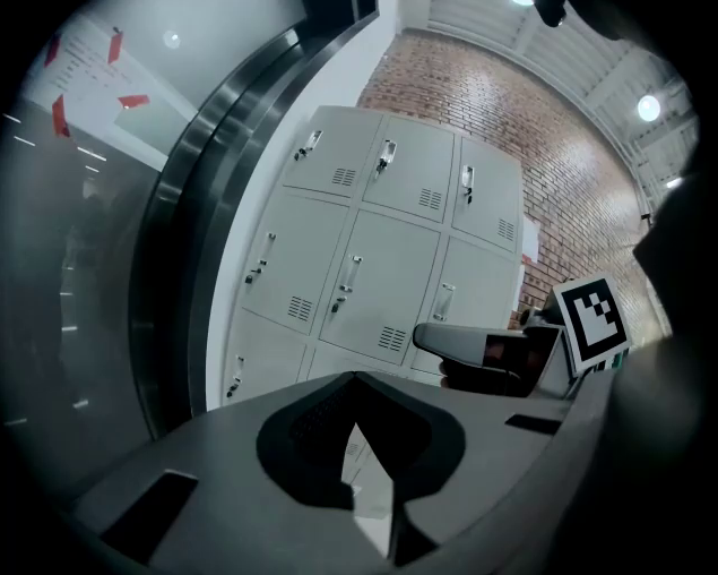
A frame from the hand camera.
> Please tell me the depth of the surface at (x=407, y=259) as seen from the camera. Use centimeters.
around 48.2 cm
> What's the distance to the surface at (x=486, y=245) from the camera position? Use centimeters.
around 46.6 cm
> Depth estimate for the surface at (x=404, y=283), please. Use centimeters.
around 48.1 cm
